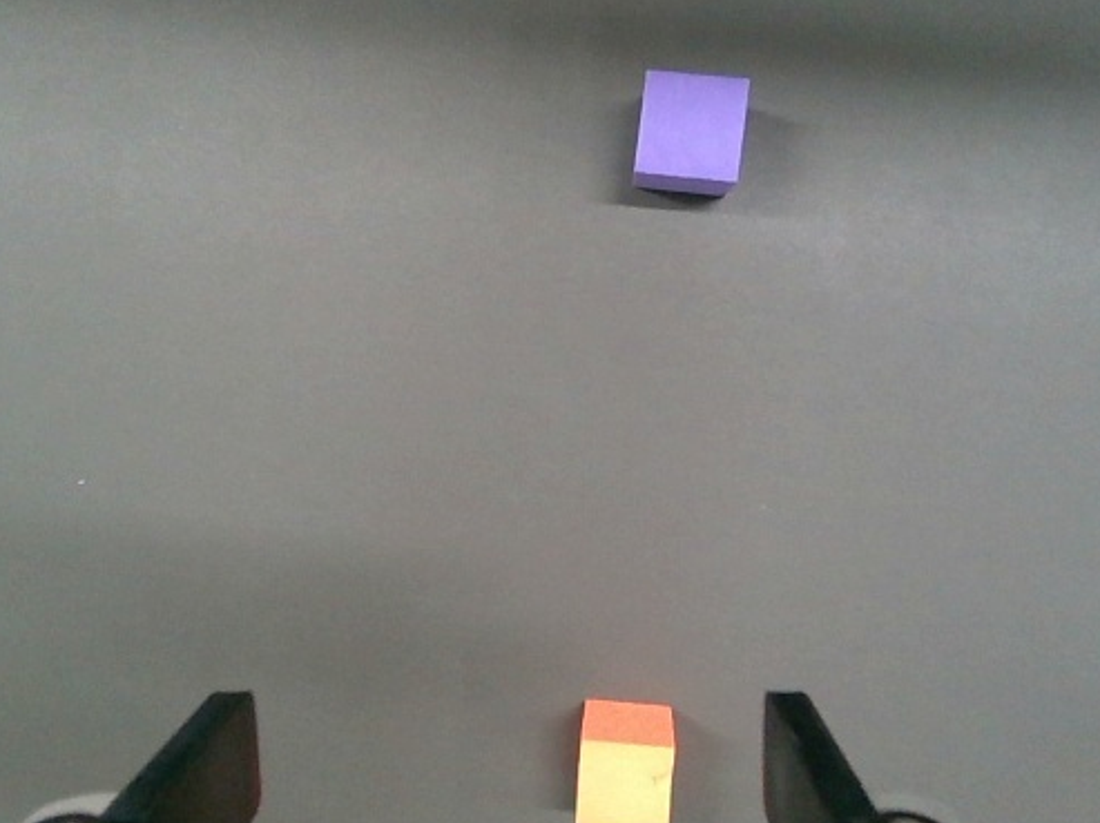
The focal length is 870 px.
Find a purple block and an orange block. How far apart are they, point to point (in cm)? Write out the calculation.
Purple block: at (695, 114), depth ≈ 51.0 cm
Orange block: at (625, 739), depth ≈ 55.9 cm
Gap across the image ≈ 39.0 cm
Depth gap = 55.9 - 51.0 = 4.9 cm
Total distance = √(gap across the image² + depth gap²) = √(39.0² + 4.9²) = 39.3 cm
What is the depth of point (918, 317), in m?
0.564
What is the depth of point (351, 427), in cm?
60.6
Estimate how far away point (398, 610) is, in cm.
61.6
